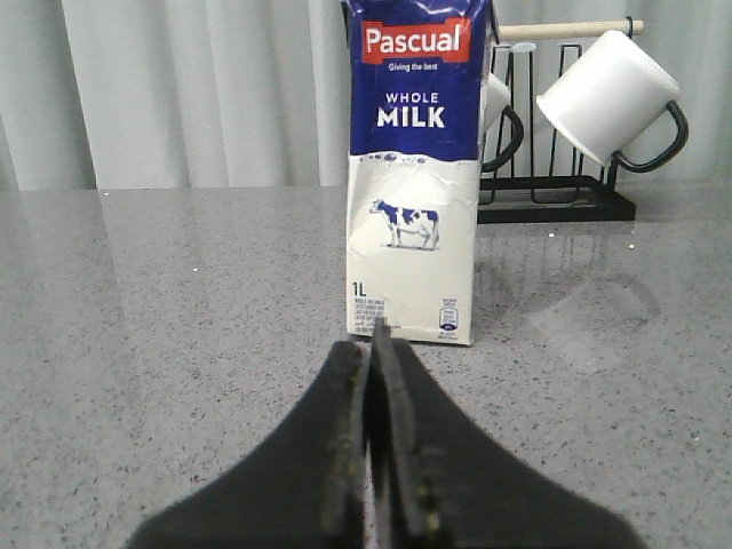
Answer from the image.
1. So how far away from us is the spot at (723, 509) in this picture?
0.217 m or so.
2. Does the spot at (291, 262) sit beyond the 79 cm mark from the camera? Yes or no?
no
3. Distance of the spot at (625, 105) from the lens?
0.476 m, roughly.
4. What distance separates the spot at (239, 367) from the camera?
About 0.322 m from the camera.
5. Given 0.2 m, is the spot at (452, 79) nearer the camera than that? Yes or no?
no
